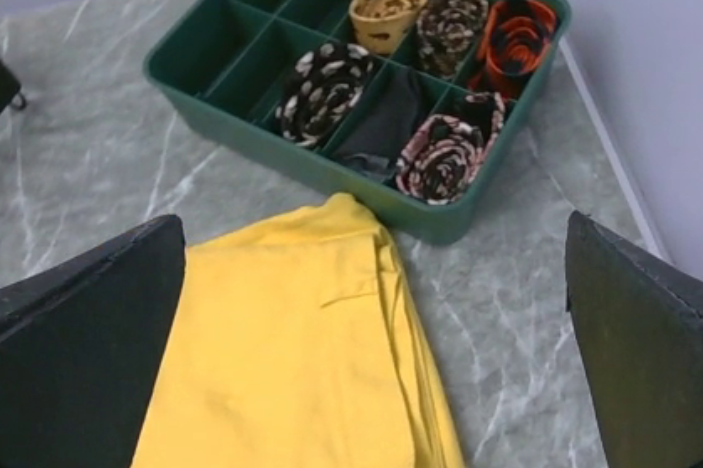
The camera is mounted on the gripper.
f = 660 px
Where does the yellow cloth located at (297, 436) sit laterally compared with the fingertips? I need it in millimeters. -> left: 59
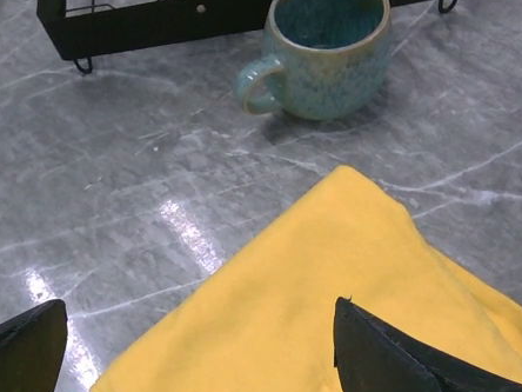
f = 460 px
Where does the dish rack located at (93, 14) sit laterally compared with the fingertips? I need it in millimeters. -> left: 106
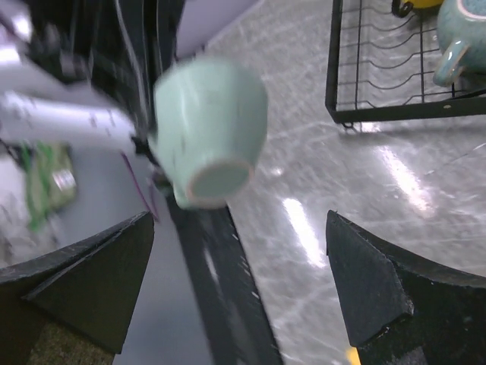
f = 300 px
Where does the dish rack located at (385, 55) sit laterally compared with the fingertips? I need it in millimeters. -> right: 220
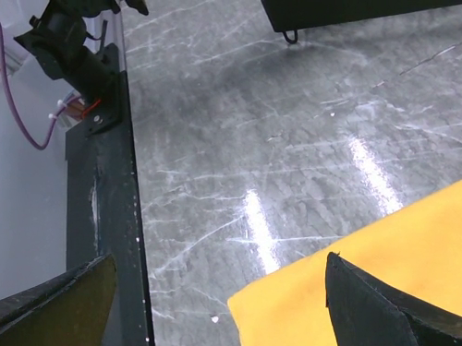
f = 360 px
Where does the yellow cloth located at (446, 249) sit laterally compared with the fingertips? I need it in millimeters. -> right: 159
